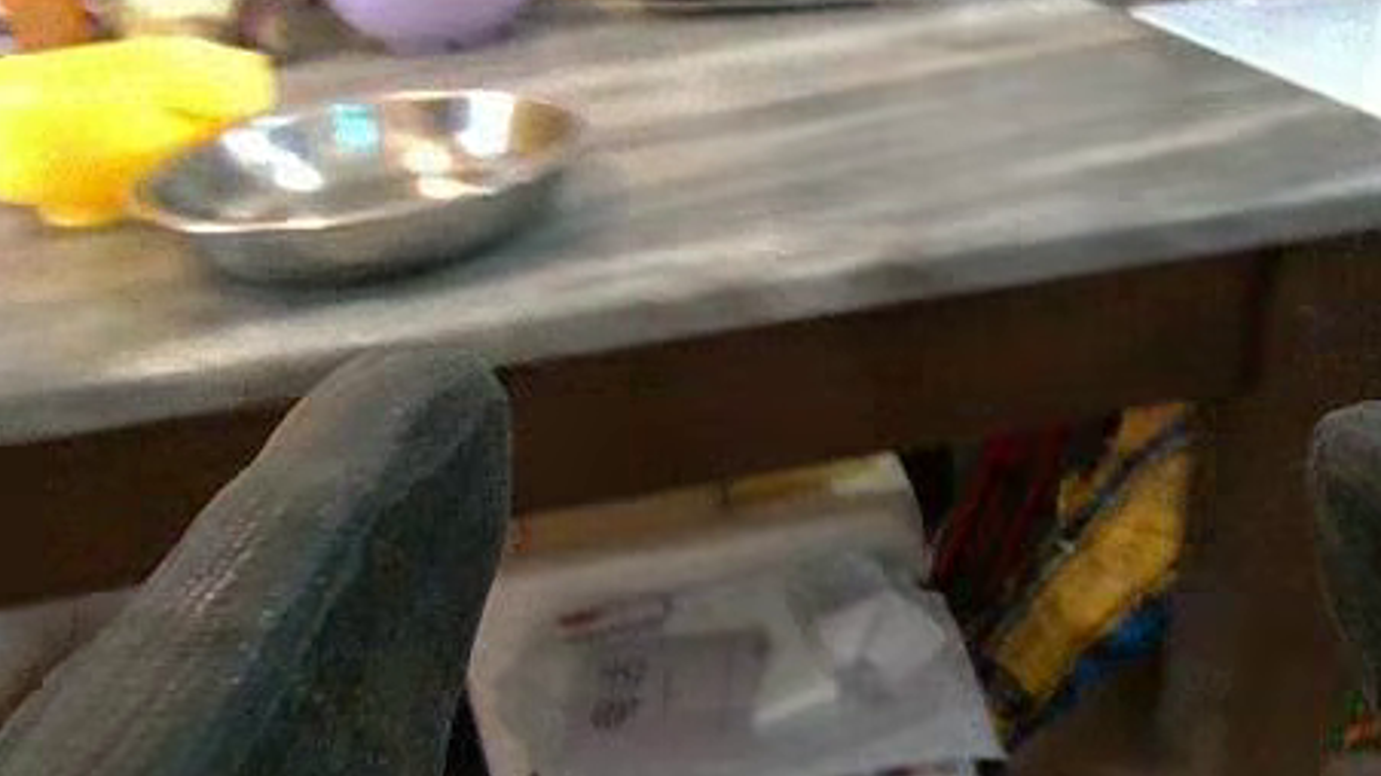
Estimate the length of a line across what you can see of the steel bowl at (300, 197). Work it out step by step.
True size ~ 14.0 cm
Edge pixels: (149, 219), (570, 159)
Apparent size = sqrt((570 - 149)**2 + (219 - 159)**2) = 425 px
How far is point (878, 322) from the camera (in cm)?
42.7
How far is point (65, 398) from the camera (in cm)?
36.3
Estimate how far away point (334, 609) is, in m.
0.067
